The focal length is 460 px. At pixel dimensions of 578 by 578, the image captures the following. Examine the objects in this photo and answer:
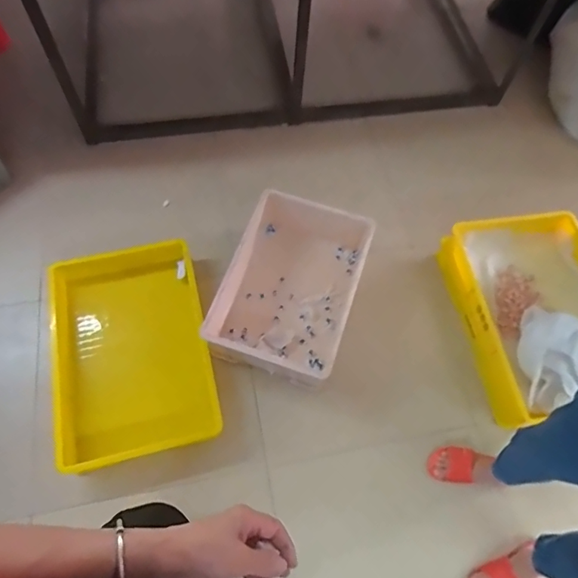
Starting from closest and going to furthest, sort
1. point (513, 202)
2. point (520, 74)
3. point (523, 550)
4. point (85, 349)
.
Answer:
point (523, 550), point (85, 349), point (513, 202), point (520, 74)

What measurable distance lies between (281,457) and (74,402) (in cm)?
62.4

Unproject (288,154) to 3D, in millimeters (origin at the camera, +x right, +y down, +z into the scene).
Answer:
(-3, -514, 1778)

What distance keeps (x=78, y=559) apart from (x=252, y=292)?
1.11 meters

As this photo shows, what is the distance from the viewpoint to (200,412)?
1199 millimetres

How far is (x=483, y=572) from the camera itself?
1156 mm

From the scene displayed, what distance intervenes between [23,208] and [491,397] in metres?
1.65

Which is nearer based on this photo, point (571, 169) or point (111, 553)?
point (111, 553)

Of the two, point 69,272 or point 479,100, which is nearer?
point 69,272

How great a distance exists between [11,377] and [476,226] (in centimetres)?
150.3

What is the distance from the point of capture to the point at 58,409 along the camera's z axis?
4.459ft

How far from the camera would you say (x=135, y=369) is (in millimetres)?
1330

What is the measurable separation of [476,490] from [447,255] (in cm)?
68.1

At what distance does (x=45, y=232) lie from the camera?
168.1 cm

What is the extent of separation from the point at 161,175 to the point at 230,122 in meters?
0.33

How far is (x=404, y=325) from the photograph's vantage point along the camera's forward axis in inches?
55.88

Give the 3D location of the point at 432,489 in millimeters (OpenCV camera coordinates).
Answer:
(390, 546, 1263)

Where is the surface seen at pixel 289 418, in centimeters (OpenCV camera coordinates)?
(0.1, 36.9, 132.3)

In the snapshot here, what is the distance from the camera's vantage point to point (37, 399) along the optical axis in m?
1.41

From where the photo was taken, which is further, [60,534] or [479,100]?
[479,100]

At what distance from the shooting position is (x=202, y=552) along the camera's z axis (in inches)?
16.31

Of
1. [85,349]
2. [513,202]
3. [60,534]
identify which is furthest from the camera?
[513,202]

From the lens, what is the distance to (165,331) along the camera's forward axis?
4.393 ft
